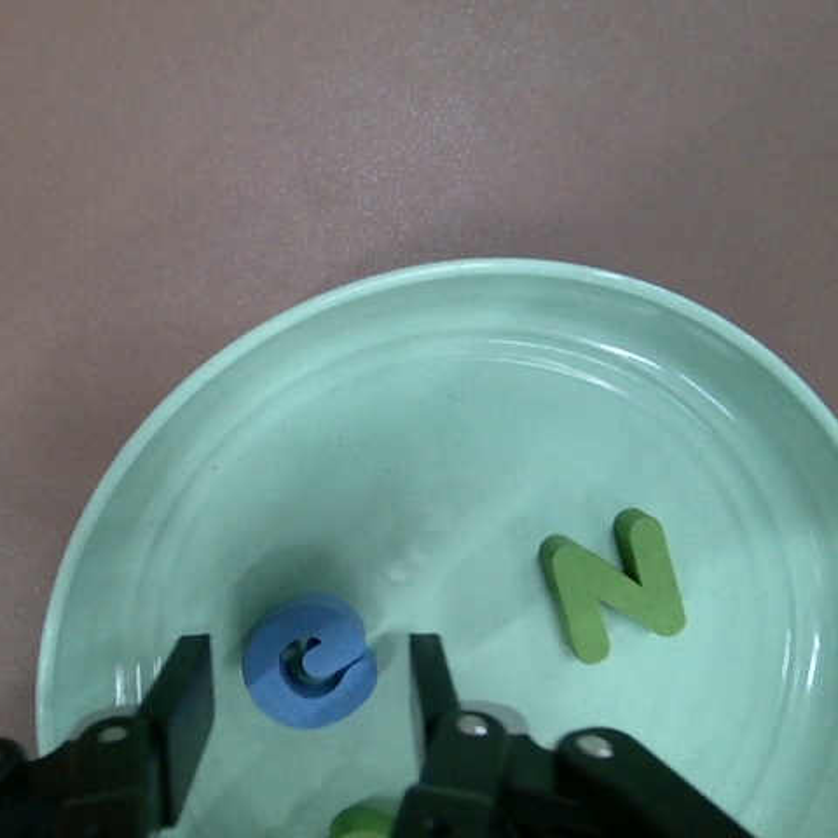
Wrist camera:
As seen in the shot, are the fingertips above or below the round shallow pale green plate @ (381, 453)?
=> below
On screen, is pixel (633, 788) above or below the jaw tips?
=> below
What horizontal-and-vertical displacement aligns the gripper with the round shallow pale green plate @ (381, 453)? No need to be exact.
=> 2 cm right; 5 cm up
